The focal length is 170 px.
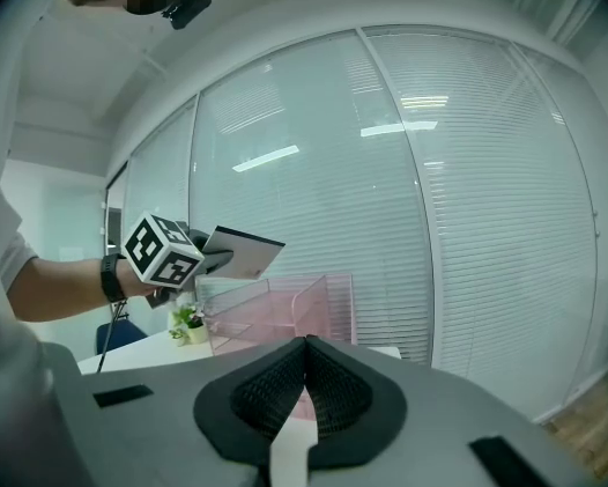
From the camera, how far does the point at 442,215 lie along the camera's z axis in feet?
1.648

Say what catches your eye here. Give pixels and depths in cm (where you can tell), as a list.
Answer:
- organizer (284,307)
- notebook (241,250): 36.3 cm

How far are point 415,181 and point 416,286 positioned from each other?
374mm

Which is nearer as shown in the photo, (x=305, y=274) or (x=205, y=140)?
(x=305, y=274)

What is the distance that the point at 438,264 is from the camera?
1.611ft

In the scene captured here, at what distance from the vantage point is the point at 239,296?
1.598ft

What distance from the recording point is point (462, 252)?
0.477 metres

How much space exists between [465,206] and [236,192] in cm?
93.5

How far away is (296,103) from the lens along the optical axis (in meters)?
0.695

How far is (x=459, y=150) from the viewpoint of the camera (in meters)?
0.481

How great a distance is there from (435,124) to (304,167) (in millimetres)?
561

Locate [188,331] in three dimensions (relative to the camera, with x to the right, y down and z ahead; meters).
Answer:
(-0.516, 0.391, 0.653)

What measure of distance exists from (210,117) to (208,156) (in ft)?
0.991

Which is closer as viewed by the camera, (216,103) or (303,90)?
(303,90)

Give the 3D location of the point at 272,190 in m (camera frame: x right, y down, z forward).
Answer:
(-0.134, -0.223, 0.710)

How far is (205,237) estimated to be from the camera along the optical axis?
31.4 cm

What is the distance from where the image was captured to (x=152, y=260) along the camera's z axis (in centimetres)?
16.4

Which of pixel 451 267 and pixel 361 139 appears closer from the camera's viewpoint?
pixel 451 267
